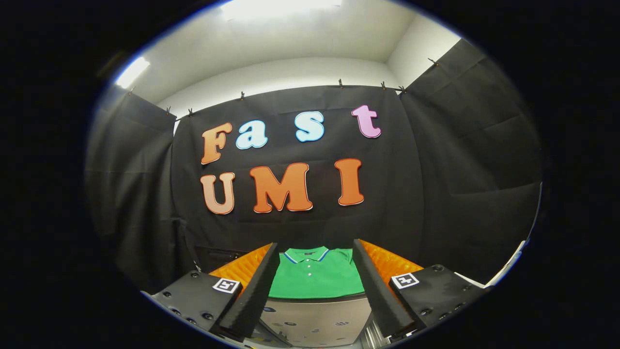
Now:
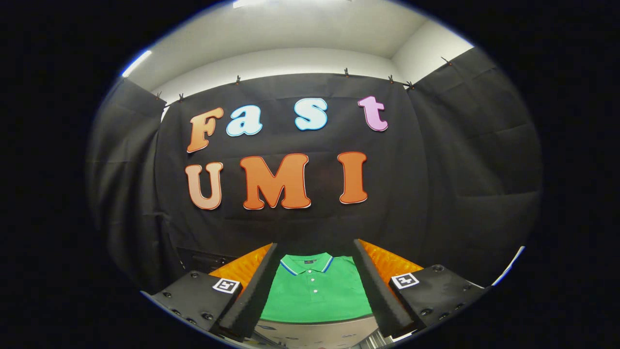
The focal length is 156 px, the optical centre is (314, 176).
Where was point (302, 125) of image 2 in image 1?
[303, 137]
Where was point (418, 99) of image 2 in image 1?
[410, 102]
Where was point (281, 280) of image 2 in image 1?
[283, 267]
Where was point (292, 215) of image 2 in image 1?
[297, 217]
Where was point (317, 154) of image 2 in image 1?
[317, 162]
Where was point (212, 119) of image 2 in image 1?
[222, 133]
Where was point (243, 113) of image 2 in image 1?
[250, 128]
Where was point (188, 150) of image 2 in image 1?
[202, 162]
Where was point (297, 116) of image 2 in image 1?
[297, 129]
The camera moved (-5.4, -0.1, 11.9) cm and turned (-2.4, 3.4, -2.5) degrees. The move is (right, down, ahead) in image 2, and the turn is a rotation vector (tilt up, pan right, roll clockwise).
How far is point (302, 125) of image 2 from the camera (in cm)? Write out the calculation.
Match in image 1: (303, 137)
Lens distortion: too large to triangulate
Estimated depth ≈ 86.1 cm
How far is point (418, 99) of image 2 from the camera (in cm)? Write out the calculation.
Match in image 1: (410, 102)
Lens distortion: too large to triangulate
Estimated depth ≈ 90.5 cm
